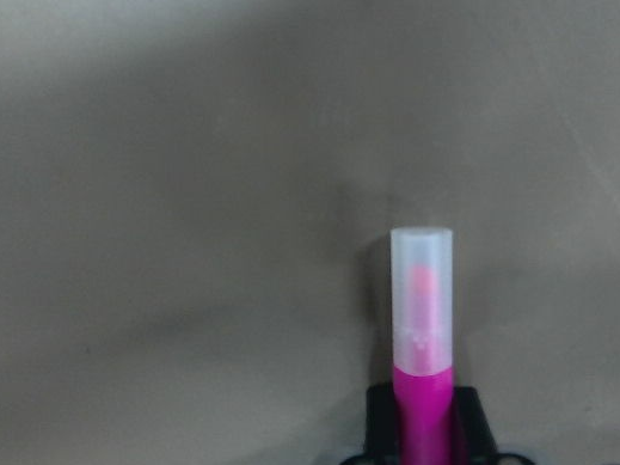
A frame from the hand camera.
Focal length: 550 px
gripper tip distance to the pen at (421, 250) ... 56 mm
